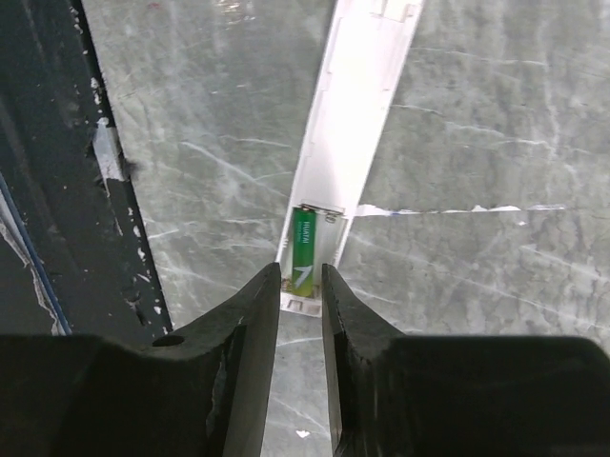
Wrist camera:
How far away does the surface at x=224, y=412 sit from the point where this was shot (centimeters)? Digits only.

6.8

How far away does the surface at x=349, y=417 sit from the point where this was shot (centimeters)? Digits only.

6.1

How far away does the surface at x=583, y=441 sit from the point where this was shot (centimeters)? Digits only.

2.9

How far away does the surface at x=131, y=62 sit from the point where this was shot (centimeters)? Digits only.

15.9

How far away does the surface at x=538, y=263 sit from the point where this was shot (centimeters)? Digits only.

19.7

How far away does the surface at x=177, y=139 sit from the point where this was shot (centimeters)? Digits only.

17.4

